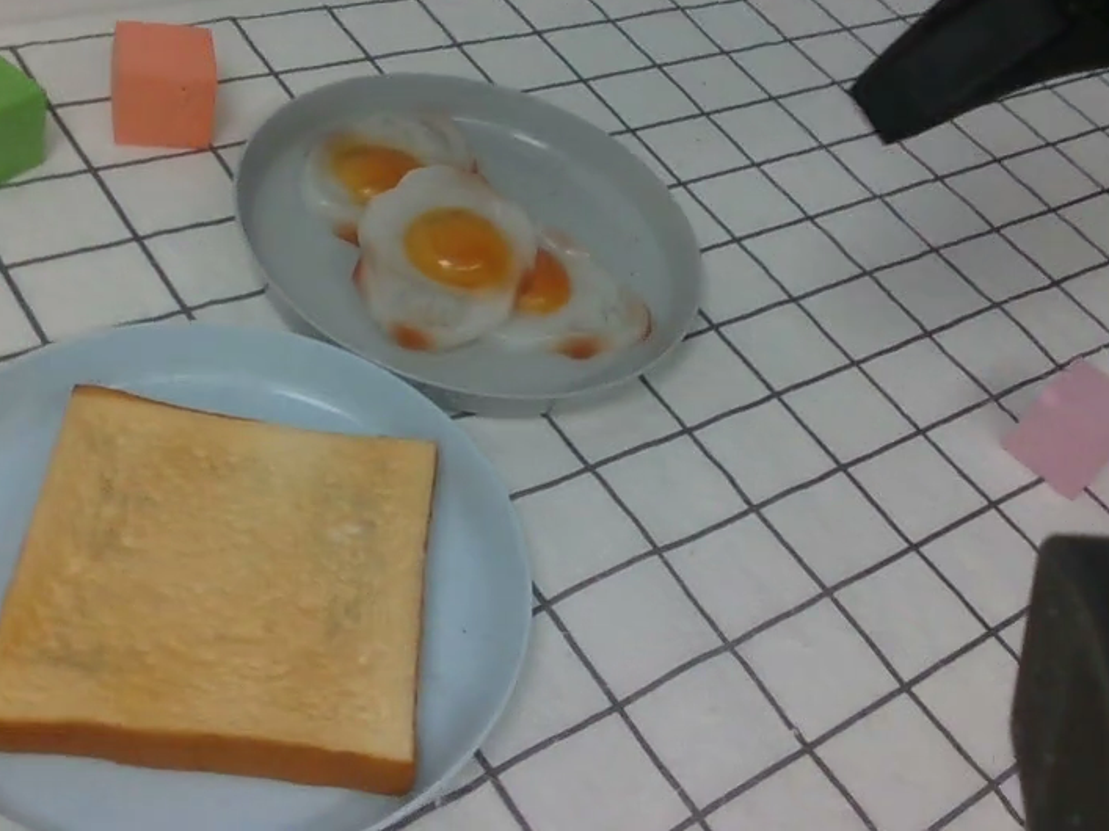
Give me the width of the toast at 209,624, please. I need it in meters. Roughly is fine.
0.12 m
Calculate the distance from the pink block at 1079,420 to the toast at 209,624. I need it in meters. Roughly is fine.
0.37 m
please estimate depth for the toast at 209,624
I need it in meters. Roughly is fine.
0.41 m
